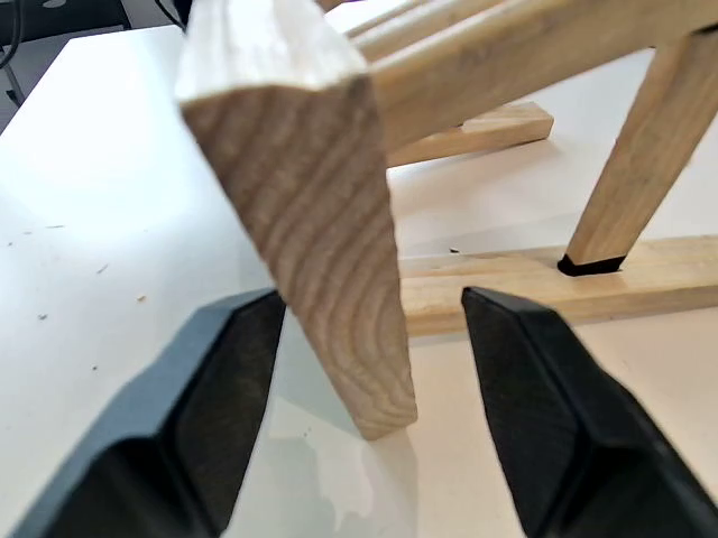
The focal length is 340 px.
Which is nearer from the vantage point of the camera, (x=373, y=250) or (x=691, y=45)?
(x=373, y=250)

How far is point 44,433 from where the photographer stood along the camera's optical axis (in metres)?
0.145

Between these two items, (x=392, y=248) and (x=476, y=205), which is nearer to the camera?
(x=392, y=248)

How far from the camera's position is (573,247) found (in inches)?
6.39

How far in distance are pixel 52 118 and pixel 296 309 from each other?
478 millimetres

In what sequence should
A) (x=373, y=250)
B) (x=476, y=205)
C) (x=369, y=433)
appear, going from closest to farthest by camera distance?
(x=373, y=250) < (x=369, y=433) < (x=476, y=205)

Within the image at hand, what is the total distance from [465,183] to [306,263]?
0.690ft

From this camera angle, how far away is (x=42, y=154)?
31.4 centimetres

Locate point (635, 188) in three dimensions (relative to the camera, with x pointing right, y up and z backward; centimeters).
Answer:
(10.7, 3.8, -13.5)

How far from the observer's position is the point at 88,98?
405 mm

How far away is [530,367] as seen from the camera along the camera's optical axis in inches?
2.55

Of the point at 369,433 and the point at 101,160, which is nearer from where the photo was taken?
the point at 369,433

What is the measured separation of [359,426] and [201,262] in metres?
0.148

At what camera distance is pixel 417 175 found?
0.258m

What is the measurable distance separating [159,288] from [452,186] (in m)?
0.203

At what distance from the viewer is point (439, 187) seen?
0.804 feet

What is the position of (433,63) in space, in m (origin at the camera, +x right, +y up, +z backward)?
(0.015, 0.049, -0.076)

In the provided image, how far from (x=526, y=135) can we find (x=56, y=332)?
0.345 metres

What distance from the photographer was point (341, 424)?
5.60 inches

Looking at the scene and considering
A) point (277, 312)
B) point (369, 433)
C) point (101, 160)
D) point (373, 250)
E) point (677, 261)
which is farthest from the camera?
point (101, 160)

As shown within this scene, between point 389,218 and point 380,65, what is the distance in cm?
3.7

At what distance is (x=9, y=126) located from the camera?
36.0cm

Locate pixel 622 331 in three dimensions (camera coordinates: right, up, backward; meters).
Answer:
(0.126, -0.023, -0.167)
